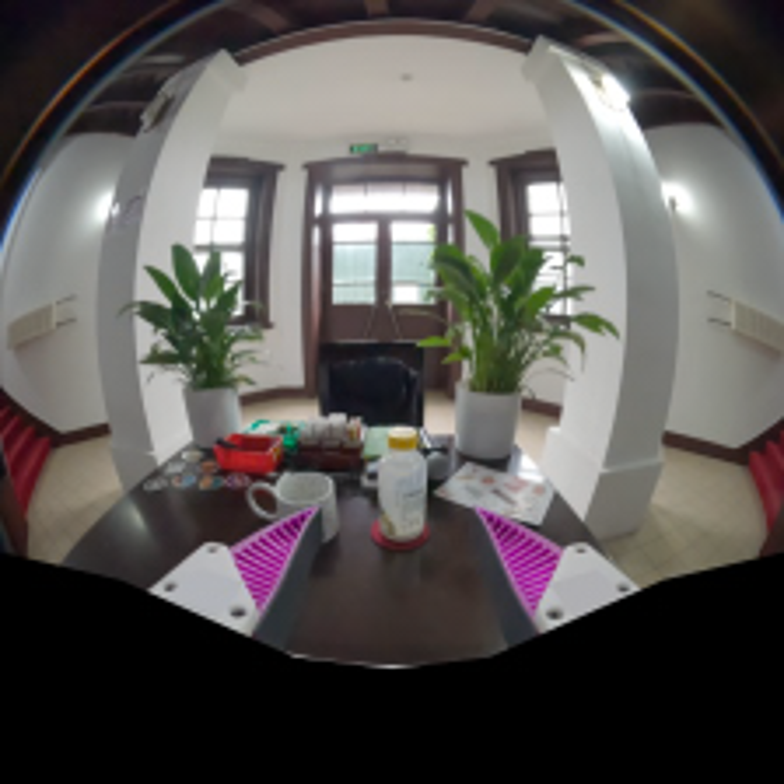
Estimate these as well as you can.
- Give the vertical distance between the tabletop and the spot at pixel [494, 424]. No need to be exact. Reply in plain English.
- Its height is 89 mm.
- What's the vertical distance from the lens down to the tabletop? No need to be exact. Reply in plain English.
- The camera is at 325 mm.
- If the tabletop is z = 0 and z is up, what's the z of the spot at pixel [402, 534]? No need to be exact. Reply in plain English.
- It's 20 mm up.
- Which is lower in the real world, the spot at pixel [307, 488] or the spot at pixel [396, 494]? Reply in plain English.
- It's the spot at pixel [307, 488].
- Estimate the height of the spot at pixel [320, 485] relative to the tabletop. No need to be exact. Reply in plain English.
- It's 61 mm up.
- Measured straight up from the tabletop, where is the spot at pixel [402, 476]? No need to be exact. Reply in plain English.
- It's 120 mm up.
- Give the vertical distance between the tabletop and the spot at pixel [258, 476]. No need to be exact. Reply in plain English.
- It's 0 mm up.
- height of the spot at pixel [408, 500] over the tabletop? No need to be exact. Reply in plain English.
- It's 81 mm up.
